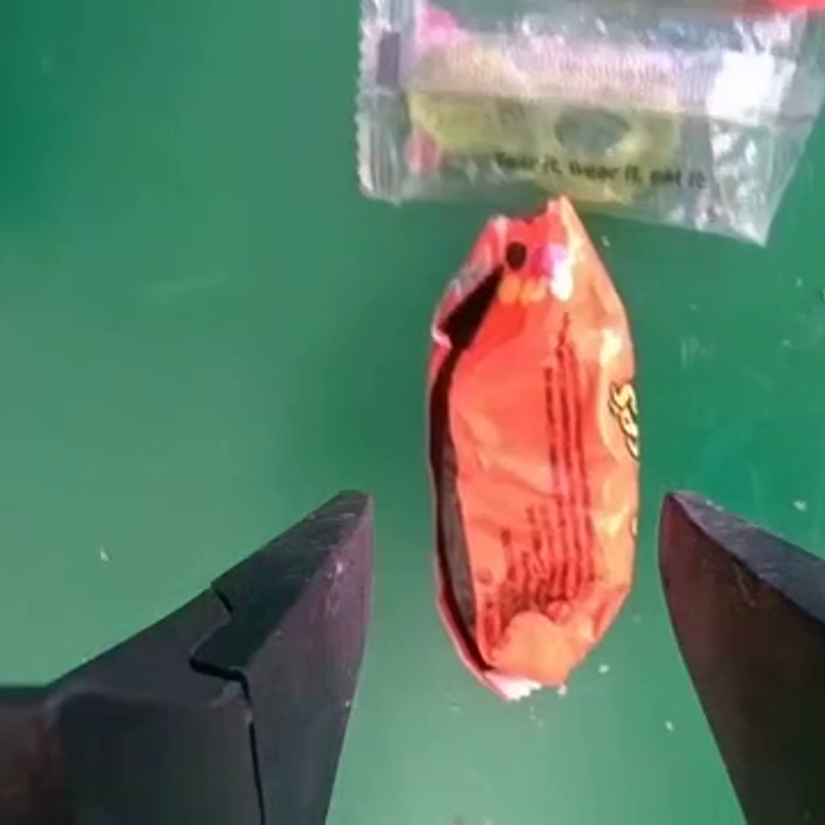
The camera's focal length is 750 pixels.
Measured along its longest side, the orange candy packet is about 8 centimetres.
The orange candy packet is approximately 3 centimetres in width.
